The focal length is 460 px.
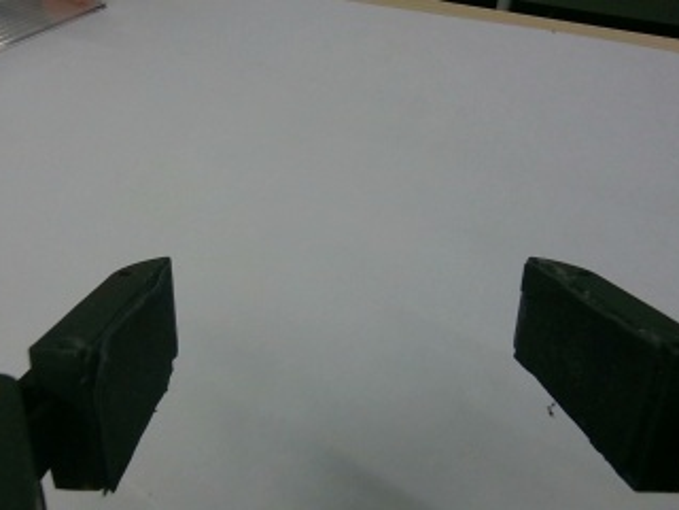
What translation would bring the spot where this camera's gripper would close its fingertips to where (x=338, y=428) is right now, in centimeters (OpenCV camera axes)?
(-0.1, 4.7, 3.1)

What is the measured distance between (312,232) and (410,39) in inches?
8.21

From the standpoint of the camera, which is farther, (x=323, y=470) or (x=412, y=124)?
(x=412, y=124)

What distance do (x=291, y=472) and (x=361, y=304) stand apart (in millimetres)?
65

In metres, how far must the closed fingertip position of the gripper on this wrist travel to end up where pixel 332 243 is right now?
0.085

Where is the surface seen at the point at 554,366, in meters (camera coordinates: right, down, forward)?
(0.040, 0.021, 0.089)

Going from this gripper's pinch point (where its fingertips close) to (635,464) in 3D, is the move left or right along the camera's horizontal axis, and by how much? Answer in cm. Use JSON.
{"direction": "right", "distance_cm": 4.4}

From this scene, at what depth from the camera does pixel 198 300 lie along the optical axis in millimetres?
175

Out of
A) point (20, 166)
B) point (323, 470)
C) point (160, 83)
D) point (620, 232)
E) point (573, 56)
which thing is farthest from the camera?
point (573, 56)

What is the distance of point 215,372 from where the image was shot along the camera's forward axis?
0.155 m

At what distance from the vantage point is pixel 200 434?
0.460ft

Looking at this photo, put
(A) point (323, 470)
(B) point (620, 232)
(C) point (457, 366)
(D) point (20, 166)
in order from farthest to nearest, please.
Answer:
(D) point (20, 166), (B) point (620, 232), (C) point (457, 366), (A) point (323, 470)

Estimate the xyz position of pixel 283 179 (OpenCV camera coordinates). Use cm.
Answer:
(-2.8, -3.7, 22.7)

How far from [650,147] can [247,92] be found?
22.5cm

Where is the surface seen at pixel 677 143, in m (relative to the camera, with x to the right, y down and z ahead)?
(0.174, -0.058, 0.250)

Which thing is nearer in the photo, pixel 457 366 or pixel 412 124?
pixel 457 366

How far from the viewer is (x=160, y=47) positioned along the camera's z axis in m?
0.331

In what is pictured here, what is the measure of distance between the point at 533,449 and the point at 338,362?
64 mm

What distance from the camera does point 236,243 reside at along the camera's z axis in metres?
0.196

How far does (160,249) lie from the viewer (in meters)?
0.193

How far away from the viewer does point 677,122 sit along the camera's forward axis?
10.35 inches

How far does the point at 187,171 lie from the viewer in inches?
9.06

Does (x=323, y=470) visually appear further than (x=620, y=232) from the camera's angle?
No

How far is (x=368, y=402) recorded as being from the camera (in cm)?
14.9

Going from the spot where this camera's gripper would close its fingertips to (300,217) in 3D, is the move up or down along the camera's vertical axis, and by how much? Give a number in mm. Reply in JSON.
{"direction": "up", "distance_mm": 23}

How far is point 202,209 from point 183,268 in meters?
0.037

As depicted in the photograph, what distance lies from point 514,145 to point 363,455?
181mm
